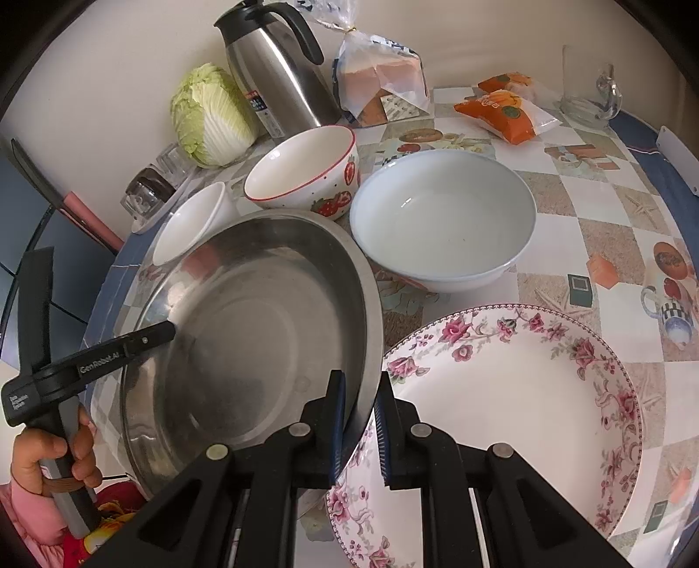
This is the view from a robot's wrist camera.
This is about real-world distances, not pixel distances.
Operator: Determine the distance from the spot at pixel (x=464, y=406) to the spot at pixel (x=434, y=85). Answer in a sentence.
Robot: Going straight from the spot at pixel (x=464, y=406) to the spot at pixel (x=434, y=85) covers 491 millimetres.
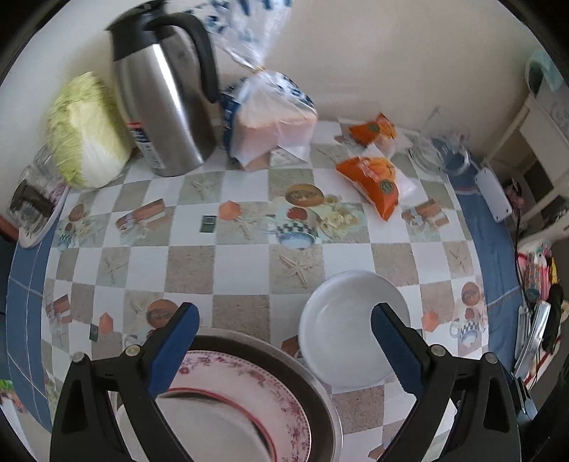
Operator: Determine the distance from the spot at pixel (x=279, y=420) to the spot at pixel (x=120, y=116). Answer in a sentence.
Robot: Going straight from the spot at pixel (x=279, y=420) to the spot at pixel (x=120, y=116) covers 466 millimetres.
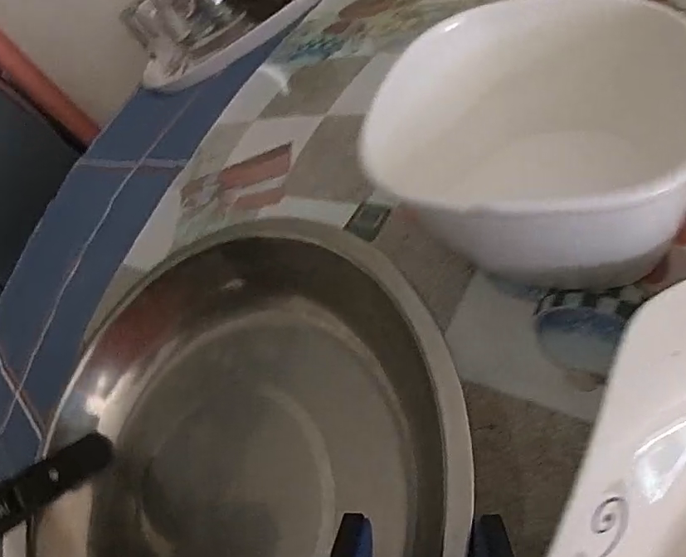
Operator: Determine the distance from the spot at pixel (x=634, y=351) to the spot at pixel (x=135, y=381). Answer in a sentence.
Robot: Going straight from the spot at pixel (x=634, y=351) to the spot at pixel (x=135, y=381) covers 205 millimetres.
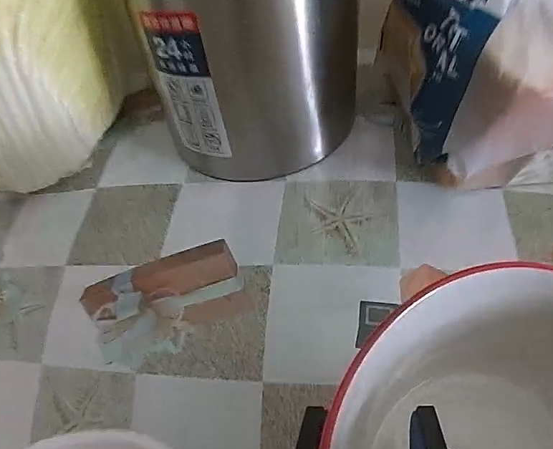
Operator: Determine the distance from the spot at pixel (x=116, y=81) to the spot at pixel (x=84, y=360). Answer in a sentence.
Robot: Going straight from the spot at pixel (x=116, y=81) to the spot at pixel (x=84, y=360) covers 181 millimetres.
